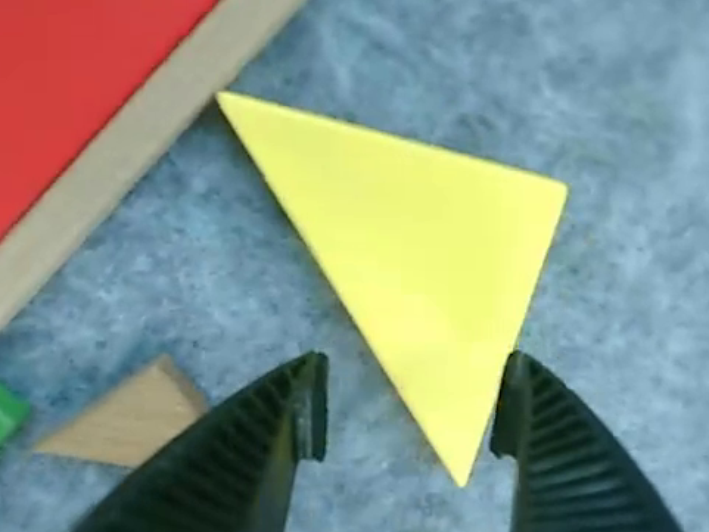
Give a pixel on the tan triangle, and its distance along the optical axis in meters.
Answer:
(126, 419), 0.142 meters

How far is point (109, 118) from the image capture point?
0.123 m

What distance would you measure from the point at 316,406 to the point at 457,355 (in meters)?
0.037

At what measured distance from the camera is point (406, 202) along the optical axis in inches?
5.05

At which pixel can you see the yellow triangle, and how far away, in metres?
[413,240], 0.131 metres

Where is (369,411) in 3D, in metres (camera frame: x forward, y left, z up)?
(0.150, -0.003, -0.033)

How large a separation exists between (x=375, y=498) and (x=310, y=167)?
8.0cm

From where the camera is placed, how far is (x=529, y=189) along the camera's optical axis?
0.127 m

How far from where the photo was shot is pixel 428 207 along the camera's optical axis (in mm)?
129

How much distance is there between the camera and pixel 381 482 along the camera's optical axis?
156mm

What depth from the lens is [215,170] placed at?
13.5 cm

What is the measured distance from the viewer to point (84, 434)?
0.142m

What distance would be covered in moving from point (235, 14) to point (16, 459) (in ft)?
0.366

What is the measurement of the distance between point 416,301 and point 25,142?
0.080 meters

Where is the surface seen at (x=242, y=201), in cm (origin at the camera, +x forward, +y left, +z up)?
(13.7, 2.3, 1.3)

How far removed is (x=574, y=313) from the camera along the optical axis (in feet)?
0.469
